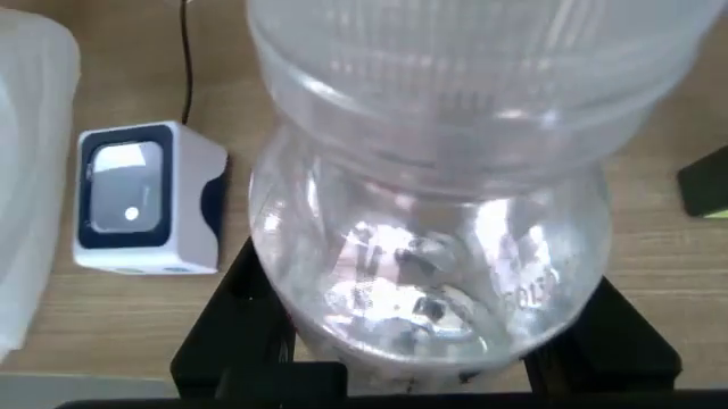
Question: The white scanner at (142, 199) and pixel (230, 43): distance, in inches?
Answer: roughly 7.9 inches

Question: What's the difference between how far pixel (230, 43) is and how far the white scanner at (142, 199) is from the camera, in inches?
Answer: 4.1 inches, approximately.

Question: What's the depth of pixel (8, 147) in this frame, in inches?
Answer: 12.3 inches or so.

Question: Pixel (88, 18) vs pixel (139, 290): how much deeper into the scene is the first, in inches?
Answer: It's 4.7 inches farther away.

